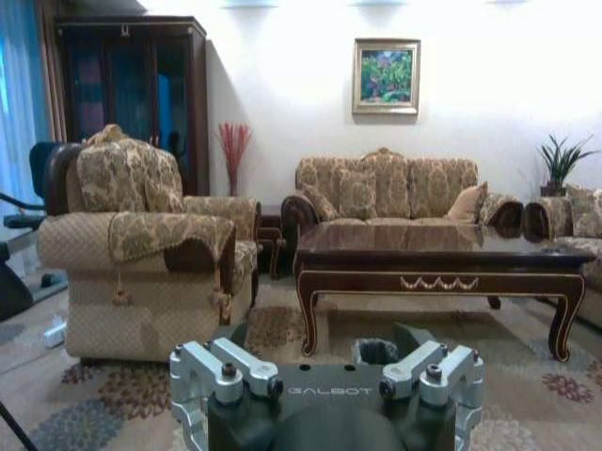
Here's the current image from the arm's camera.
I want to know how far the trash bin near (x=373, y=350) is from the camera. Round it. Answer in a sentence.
Seen from the camera, the trash bin near (x=373, y=350) lies at a depth of 1.4 meters.
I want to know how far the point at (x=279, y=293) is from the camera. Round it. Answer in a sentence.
Seen from the camera, the point at (x=279, y=293) lies at a depth of 2.7 meters.
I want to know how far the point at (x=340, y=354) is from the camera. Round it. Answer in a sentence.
Seen from the camera, the point at (x=340, y=354) lies at a depth of 1.9 meters.
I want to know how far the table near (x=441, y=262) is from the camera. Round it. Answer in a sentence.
Seen from the camera, the table near (x=441, y=262) lies at a depth of 1.8 meters.
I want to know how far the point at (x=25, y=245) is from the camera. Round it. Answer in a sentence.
Seen from the camera, the point at (x=25, y=245) lies at a depth of 2.4 meters.
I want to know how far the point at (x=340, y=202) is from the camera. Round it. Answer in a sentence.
Seen from the camera, the point at (x=340, y=202) lies at a depth of 3.4 meters.
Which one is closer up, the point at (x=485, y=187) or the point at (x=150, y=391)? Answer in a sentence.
Of the point at (x=485, y=187) and the point at (x=150, y=391), nearest the camera position is the point at (x=150, y=391).
